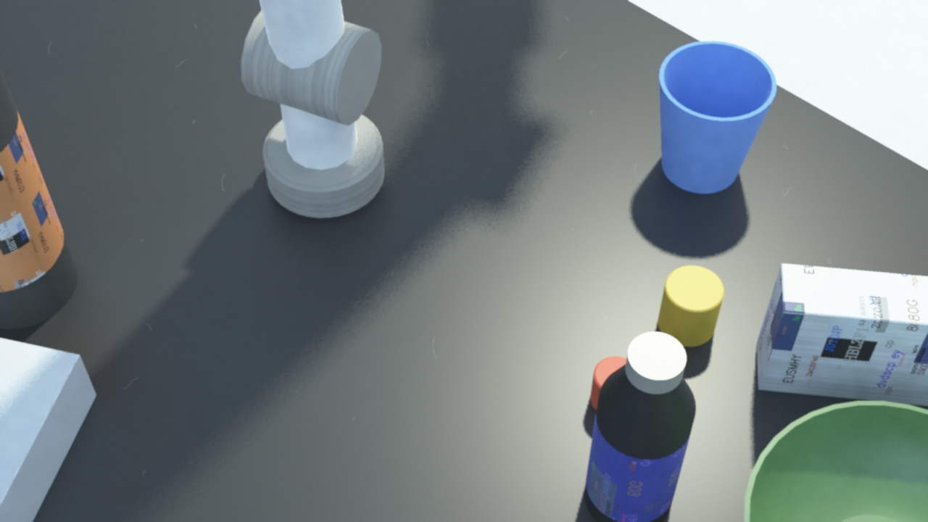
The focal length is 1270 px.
1. Which of the bottle at x=640, y=433 or the point at x=594, y=349 is the shorter distance from the camera?
the bottle at x=640, y=433
2. Tell me the distance between the camera and the cylinder at x=691, y=305. No need to be exact. Say it as you would aloud.
eighty-one centimetres
3. Depth to the cup at x=715, y=93, please. No need to be exact. Say it as you would aloud.
ninety-two centimetres
4. Camera distance of the point at x=330, y=317? No need to be exact. Say it as you would aloud.
eighty-five centimetres
5. In this picture, how far from the camera is the point at x=694, y=120? No need to be exact. Say it as you would aloud.
eighty-six centimetres
6. How far does the camera sit from the point at x=812, y=337? No need to be exact. Say it as you would aloud.
seventy-seven centimetres
